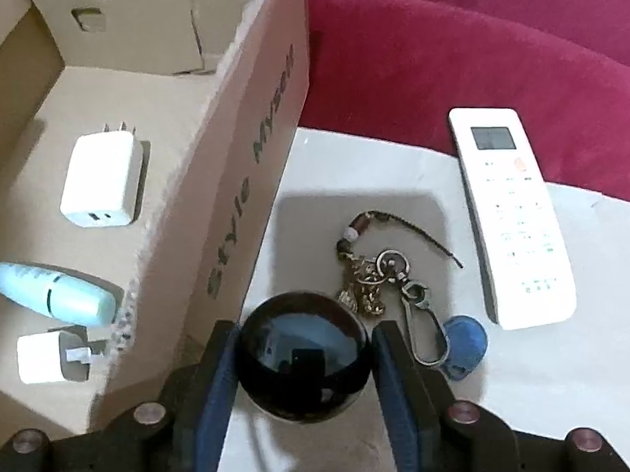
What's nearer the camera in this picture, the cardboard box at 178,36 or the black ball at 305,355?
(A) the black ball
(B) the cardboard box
(A) the black ball
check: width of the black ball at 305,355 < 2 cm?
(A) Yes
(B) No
(B) No
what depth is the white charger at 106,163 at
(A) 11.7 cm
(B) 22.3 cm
(B) 22.3 cm
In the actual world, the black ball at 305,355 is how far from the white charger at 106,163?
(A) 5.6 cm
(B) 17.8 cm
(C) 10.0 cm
(B) 17.8 cm
